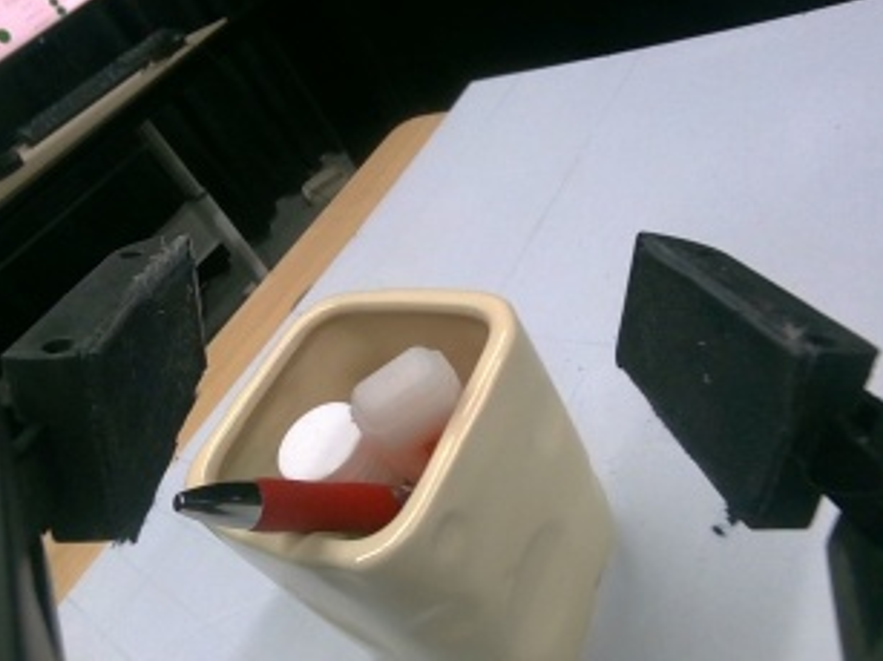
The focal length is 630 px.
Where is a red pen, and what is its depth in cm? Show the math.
Position in the image: (309, 504)
Edges: (286, 533), (288, 482)
Size in the image = √((288 - 286)² + (533 - 482)²) = 51 px
Actual size ≈ 1.1 cm
Distance = focal length × actual size / size in the image = 630 × 1.1 / 51 = 13.6 cm
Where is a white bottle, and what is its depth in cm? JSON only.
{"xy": [404, 395], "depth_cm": 13.8}
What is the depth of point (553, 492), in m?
0.165
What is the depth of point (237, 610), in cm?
26.9
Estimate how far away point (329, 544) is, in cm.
13.2
